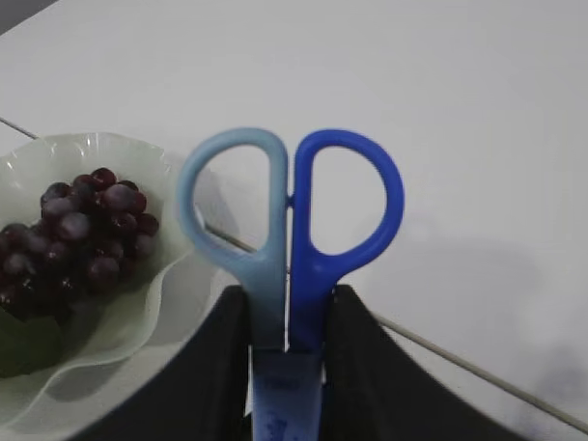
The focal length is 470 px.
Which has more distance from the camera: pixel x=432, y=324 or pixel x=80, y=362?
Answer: pixel x=432, y=324
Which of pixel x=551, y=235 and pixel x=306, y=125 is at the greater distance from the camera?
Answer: pixel x=306, y=125
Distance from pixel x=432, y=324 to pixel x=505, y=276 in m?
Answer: 0.06
